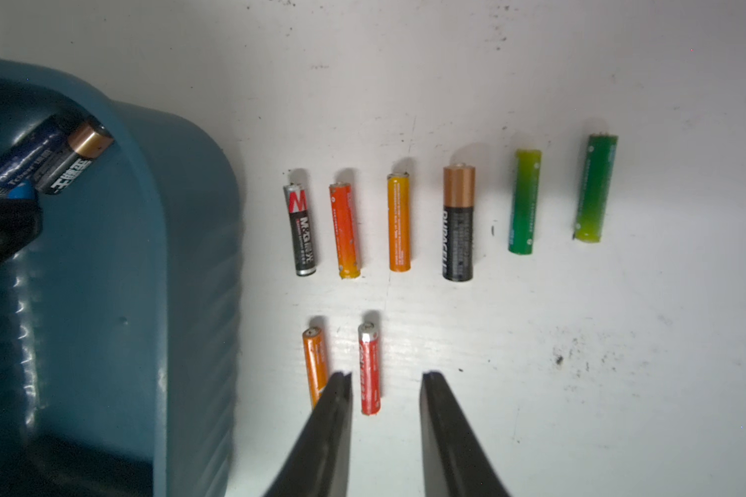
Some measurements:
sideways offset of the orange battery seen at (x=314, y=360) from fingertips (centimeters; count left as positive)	3
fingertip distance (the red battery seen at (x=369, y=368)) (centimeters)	8
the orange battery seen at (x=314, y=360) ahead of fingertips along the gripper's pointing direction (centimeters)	6
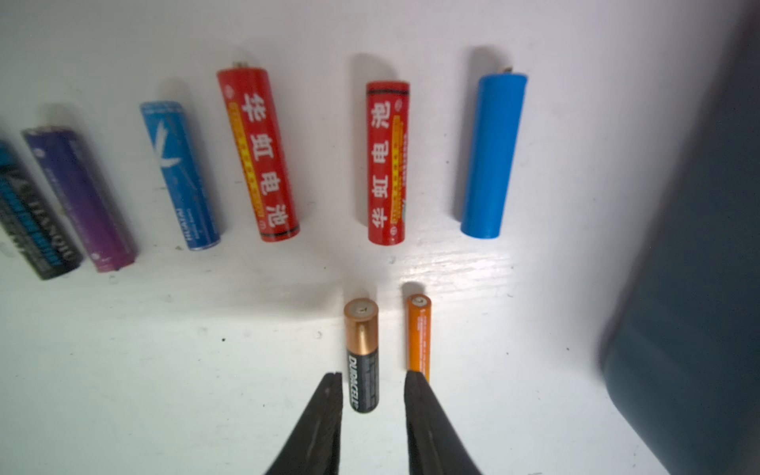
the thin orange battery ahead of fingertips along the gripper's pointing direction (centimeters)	2
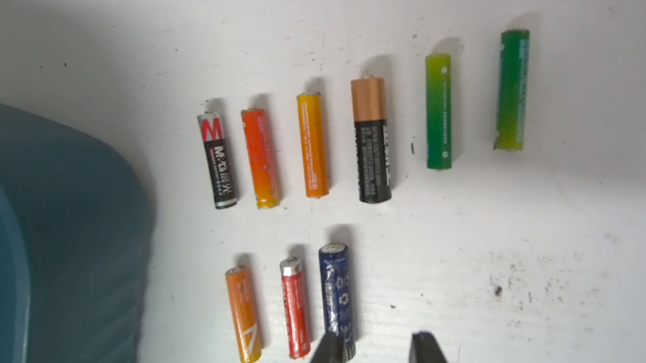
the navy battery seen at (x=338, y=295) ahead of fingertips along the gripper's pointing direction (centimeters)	5
